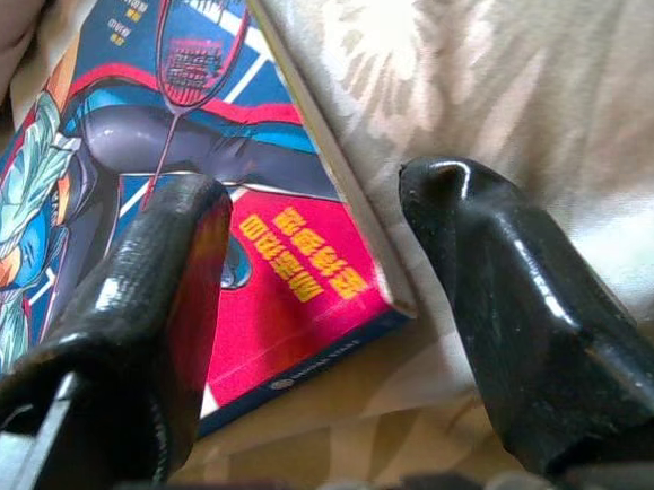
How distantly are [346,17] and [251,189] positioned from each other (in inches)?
2.24

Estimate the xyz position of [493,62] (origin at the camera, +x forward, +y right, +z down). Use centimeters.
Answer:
(9.6, 3.6, -3.9)

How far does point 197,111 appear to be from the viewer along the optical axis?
0.14 meters

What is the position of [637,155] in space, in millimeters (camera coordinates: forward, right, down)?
(80, 56, -16)

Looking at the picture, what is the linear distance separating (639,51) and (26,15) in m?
0.28

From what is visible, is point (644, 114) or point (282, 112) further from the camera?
point (282, 112)

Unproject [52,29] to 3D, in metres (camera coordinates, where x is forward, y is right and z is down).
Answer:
(0.234, -0.144, -0.112)

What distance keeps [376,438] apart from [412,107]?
7.9 cm

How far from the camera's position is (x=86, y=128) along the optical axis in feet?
0.56

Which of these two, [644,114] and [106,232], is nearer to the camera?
[644,114]

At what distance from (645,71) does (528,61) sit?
0.82 inches

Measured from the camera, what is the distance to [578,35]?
0.09 meters

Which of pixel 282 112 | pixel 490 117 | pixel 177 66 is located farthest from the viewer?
pixel 177 66

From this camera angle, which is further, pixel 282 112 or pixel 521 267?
pixel 282 112

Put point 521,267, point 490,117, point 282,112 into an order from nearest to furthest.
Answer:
point 521,267, point 490,117, point 282,112

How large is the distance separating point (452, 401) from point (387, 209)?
0.05m

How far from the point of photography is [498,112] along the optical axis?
0.10 meters

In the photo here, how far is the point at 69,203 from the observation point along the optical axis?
170 millimetres

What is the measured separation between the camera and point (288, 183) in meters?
0.11

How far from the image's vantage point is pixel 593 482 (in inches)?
1.98

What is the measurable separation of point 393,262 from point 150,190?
89 millimetres

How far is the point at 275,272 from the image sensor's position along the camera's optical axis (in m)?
0.11

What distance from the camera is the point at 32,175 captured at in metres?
0.19
